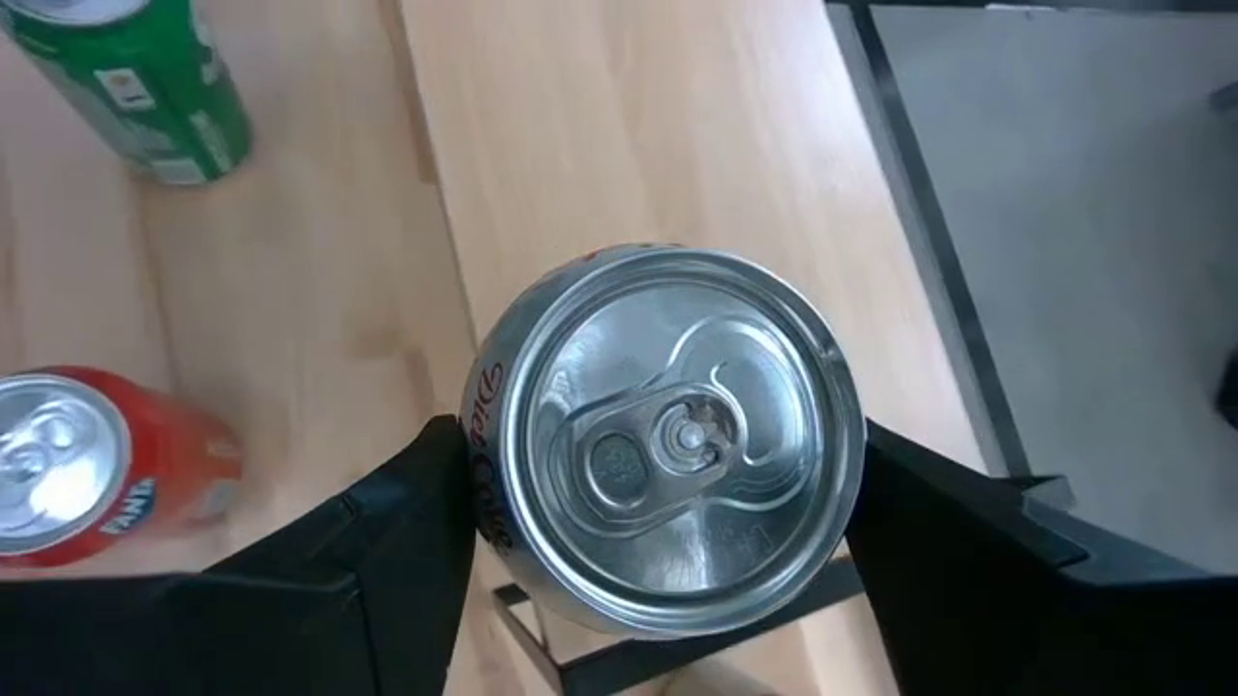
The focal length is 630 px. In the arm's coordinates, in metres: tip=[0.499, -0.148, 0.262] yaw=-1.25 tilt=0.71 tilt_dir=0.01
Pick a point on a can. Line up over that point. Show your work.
Can: at (666, 461)
Where the gripper would land: (677, 449)
Error right in the image ≈ -0.008 m
Error up in the image ≈ -0.005 m
Image right, in the arm's axes = (cos(yaw), sin(yaw)) = (cos(-1.25), sin(-1.25)) = (0.315, -0.949)
Image up, in the arm's axes = (-sin(yaw), cos(yaw)) = (0.949, 0.315)
Move = error right × image right + error up × image up = -0.008 × (0.315, -0.949) + (-0.005) × (0.949, 0.315) = (-0.007, 0.006) m
Target = tip + move = (0.499, -0.148) + (-0.007, 0.006) = (0.492, -0.142) m
Distance to move = √((-0.007)² + 0.006²) = 0.009 m
Lined up before the move (within 0.02 m)? 0.009 < 0.02, so yes
